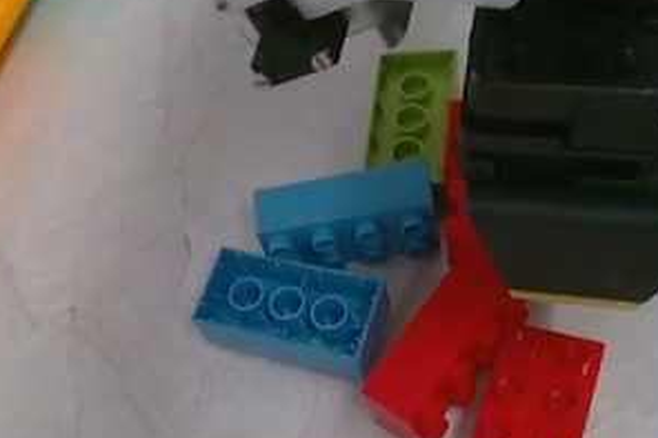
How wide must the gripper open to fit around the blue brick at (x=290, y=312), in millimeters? Around 35 mm across.
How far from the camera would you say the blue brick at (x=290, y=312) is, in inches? It's about 12.5 in away.
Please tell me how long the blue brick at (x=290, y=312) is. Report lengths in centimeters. It comes to about 6.7 cm.
